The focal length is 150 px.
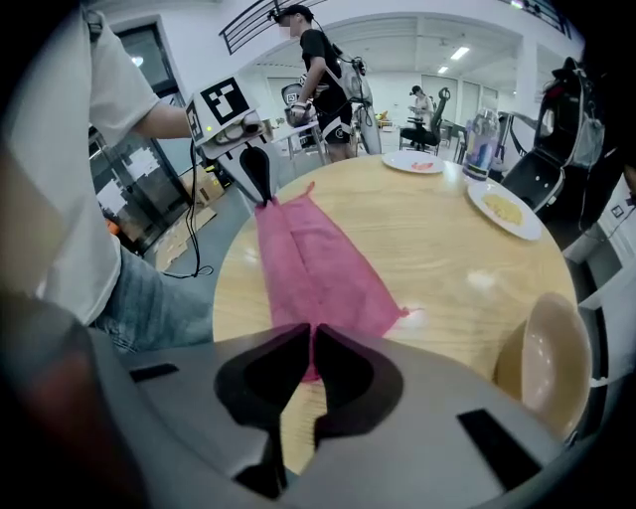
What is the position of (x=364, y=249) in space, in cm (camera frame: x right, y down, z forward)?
(5.8, -0.2, 17.3)

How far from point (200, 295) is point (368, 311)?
5.151ft

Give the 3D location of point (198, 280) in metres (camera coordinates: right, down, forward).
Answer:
(-1.206, 0.310, 1.282)

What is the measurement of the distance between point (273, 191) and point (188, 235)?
247.7 cm

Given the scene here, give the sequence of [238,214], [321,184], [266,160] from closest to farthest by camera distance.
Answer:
[266,160]
[321,184]
[238,214]

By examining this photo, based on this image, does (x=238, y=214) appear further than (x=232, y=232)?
Yes

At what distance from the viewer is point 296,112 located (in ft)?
3.677

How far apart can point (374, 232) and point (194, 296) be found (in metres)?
1.641

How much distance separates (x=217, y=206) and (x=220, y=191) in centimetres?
41.1

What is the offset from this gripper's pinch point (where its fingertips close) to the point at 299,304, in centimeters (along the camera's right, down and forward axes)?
(-0.9, -0.1, 3.1)

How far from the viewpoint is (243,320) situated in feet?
0.490

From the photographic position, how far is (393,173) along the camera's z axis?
11.01 inches

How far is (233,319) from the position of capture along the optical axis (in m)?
0.153

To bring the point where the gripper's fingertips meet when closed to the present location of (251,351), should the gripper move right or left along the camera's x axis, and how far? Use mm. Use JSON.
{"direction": "left", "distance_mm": 23}

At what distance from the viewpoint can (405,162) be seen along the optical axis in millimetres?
296

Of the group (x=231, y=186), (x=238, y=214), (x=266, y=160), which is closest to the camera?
(x=266, y=160)

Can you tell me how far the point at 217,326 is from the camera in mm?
150

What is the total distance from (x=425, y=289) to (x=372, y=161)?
350mm

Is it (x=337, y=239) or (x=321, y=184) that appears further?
(x=321, y=184)

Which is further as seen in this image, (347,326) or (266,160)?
(266,160)

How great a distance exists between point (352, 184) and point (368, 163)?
0.121 m

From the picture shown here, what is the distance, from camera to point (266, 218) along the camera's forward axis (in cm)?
22.0

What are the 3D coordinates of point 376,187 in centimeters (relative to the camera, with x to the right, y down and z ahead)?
(11.3, -11.9, 25.6)

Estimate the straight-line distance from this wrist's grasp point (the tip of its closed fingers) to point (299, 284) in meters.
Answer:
0.050

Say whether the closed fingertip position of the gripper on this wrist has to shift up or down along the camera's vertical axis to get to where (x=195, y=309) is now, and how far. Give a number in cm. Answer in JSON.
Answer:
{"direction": "down", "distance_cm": 47.1}

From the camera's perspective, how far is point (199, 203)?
2.445m

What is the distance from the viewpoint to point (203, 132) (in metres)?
0.128
